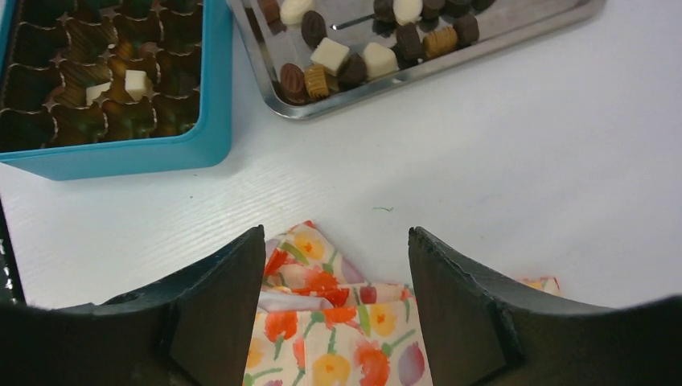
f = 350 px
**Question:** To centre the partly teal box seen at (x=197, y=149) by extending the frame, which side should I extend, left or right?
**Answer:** Left

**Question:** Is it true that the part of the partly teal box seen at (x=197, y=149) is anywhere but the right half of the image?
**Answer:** Yes

